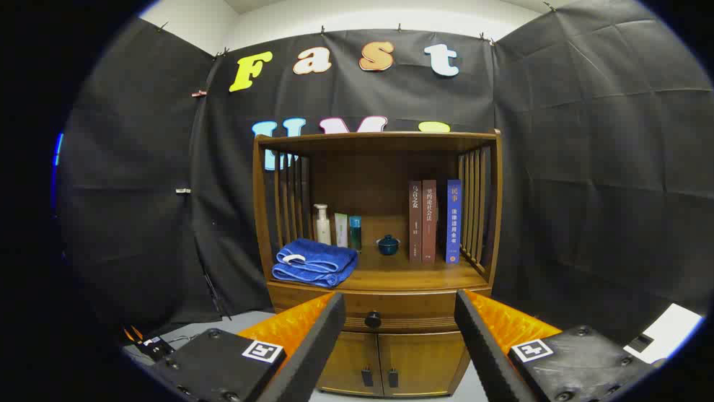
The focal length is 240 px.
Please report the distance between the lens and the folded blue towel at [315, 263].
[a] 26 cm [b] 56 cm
[b] 56 cm

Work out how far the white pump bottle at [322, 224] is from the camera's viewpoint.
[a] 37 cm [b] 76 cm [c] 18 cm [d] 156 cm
[b] 76 cm

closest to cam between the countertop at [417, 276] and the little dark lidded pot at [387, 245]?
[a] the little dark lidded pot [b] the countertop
[b] the countertop

